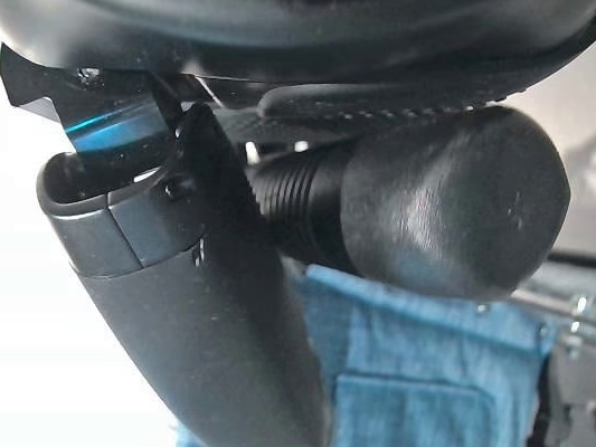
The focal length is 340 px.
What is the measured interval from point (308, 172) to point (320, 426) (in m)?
0.06

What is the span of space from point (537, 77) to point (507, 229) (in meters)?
0.03

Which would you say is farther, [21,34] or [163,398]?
[163,398]

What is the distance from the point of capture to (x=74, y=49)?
0.155ft

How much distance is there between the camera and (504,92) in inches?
2.36

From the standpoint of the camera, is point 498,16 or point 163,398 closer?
point 498,16

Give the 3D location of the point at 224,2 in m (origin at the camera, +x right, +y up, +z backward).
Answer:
(-0.009, 0.026, -0.042)

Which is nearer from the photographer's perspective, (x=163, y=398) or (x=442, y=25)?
(x=442, y=25)

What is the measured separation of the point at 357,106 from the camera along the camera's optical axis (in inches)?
2.36

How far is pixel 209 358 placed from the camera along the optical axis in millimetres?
64

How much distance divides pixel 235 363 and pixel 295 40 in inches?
2.24

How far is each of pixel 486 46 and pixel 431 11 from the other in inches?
0.51

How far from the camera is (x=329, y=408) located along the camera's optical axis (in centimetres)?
8.6

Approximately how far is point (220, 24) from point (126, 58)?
0.051ft

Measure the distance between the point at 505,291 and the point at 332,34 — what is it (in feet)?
0.15

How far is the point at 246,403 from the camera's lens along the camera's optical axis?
0.226 ft

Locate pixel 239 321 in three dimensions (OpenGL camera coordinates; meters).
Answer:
(-0.011, -0.019, -0.062)

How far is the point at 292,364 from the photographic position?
7.2 cm

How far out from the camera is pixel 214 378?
0.07 m

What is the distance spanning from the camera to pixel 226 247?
0.192 feet

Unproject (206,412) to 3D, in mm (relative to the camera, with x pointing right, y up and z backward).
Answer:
(-20, -41, -69)
